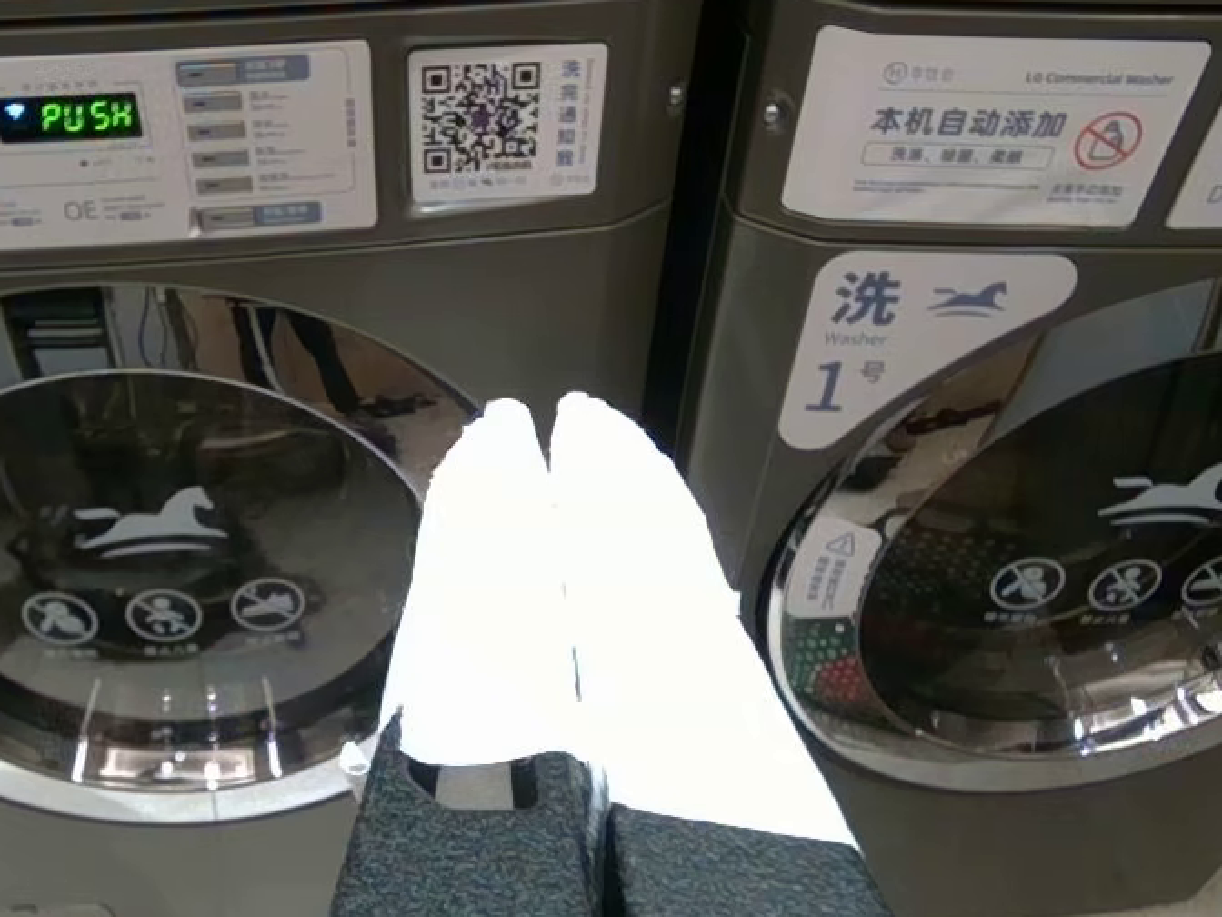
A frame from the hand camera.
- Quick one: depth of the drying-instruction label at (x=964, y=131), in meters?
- 0.613 meters or so.
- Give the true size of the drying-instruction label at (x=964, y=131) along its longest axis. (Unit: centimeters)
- I'd guess 19.4 centimeters.
